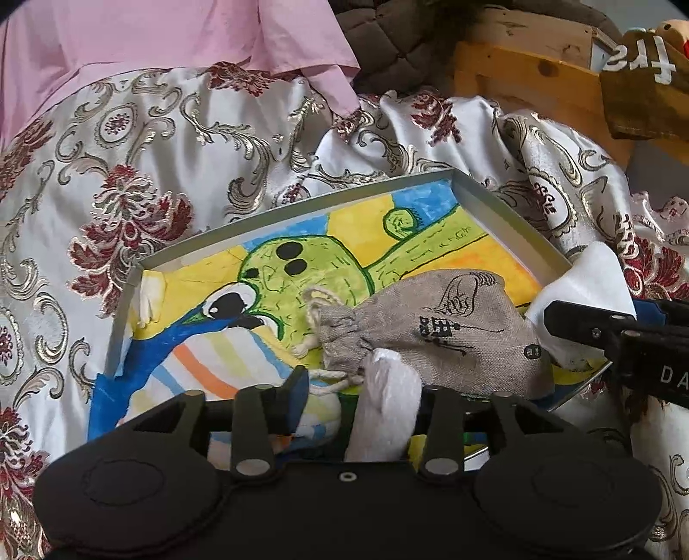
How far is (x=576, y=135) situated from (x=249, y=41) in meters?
0.65

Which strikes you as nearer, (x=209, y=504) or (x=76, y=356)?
(x=209, y=504)

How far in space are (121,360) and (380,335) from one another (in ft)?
0.67

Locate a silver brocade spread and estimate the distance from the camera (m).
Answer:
(129, 181), 0.282 m

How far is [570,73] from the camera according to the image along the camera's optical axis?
0.853 feet

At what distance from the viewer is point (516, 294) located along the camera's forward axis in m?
0.23

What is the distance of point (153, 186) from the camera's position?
292mm

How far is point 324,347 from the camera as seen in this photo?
184 millimetres

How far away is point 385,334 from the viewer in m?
0.18

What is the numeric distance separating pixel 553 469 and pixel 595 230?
0.25m

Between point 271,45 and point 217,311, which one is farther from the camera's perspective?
point 271,45

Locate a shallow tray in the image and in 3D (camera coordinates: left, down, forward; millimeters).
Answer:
(508,224), at (-146, -66, 265)

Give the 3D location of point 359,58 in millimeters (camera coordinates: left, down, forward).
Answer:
(-18, -397, 430)

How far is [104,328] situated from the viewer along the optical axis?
260mm

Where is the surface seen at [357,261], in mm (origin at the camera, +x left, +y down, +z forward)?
(-7, -31, 284)

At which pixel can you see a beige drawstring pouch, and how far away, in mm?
(435, 328), 166 mm

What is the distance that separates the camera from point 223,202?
12.75 inches

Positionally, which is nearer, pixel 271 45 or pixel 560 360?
pixel 560 360

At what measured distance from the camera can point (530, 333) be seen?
0.536ft

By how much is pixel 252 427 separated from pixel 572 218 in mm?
288
